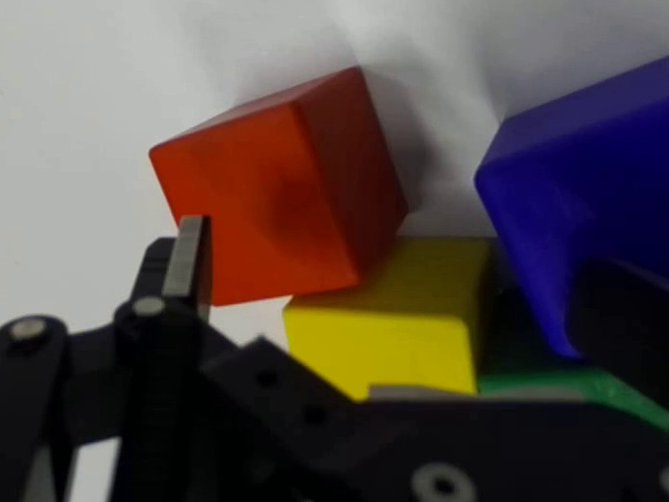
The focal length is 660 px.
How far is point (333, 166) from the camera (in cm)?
17.2
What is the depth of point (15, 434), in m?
0.084
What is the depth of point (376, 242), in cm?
18.3
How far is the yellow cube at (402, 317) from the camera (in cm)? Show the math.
Real size ≈ 5.3 cm
Opposite edges: (285, 324), (486, 313)
Size in the image = √((486 - 285)² + (324 - 313)²) = 201 px
Distance from the camera = focal length · real size / size in the image = 660 · 5.3 / 201 = 17.4 cm
